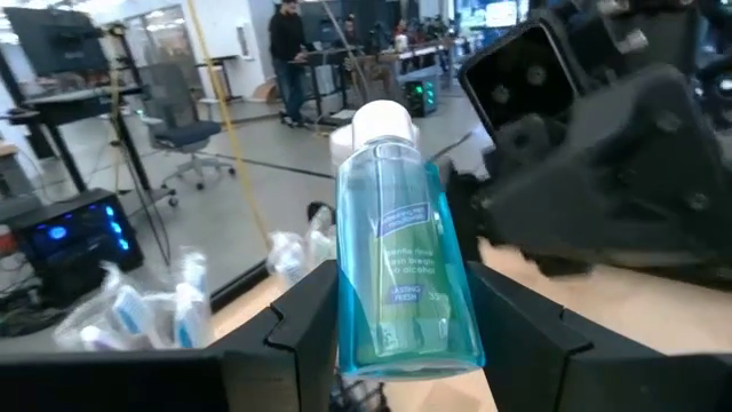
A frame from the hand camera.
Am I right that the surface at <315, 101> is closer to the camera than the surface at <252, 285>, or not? No
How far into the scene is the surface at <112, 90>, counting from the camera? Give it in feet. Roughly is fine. Its depth is about 8ft.
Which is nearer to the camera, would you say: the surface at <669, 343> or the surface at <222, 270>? The surface at <669, 343> is nearer.
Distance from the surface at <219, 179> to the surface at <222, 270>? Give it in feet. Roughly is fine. Looks like 6ft.
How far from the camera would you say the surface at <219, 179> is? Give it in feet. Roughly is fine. Depth: 12ft.
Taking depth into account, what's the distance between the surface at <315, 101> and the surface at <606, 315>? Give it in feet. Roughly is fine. Straight line: 15ft.
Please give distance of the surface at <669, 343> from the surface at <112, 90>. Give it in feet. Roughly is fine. ~10ft
